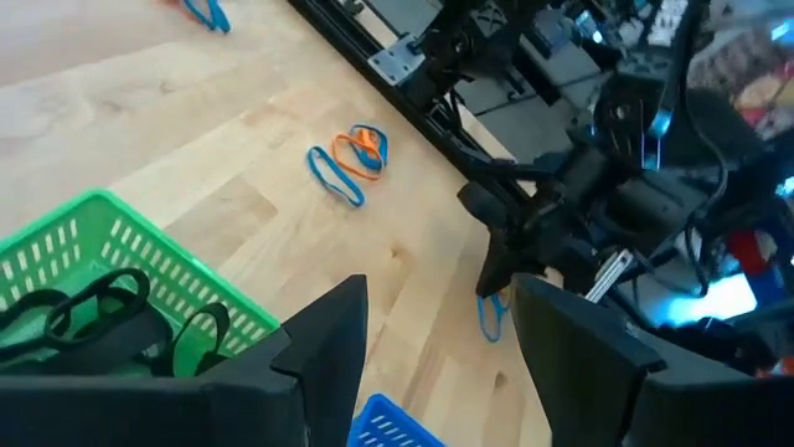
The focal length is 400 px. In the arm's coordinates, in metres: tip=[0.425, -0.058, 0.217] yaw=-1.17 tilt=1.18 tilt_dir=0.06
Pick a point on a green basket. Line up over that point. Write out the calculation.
Green basket: at (92, 237)
Going straight down, the gripper lands at: (189, 445)
Gap right in the image ≈ -0.096 m
Gap up in the image ≈ 0.094 m
Image right, in the arm's axes = (cos(yaw), sin(yaw)) = (cos(-1.17), sin(-1.17)) = (0.390, -0.921)
Image up, in the arm's axes = (-sin(yaw), cos(yaw)) = (0.921, 0.390)
Move = gap right * image right + gap up * image up = -0.096 * (0.390, -0.921) + 0.094 * (0.921, 0.390) = (0.049, 0.125) m
Goal = tip + move = (0.425, -0.058) + (0.049, 0.125) = (0.474, 0.067) m
Distance to move = sqrt(0.049^2 + 0.125^2) = 0.134 m
Already lined up (within 0.02 m)? 0.134 >= 0.02, so no
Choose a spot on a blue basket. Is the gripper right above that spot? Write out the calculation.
Blue basket: at (385, 427)
Going straight down, the gripper lands at: (189, 445)
Gap right in the image ≈ 0.111 m
Gap up in the image ≈ 0.018 m
Image right, in the arm's axes = (cos(yaw), sin(yaw)) = (cos(-1.17), sin(-1.17)) = (0.390, -0.921)
Image up, in the arm's axes = (-sin(yaw), cos(yaw)) = (0.921, 0.390)
Move = gap right * image right + gap up * image up = 0.111 * (0.390, -0.921) + 0.018 * (0.921, 0.390) = (0.060, -0.095) m
Goal = tip + move = (0.425, -0.058) + (0.060, -0.095) = (0.485, -0.153) m
Distance to move = sqrt(0.060^2 + (-0.095)^2) = 0.112 m
Lined up (within 0.02 m)? 0.112 >= 0.02, so no
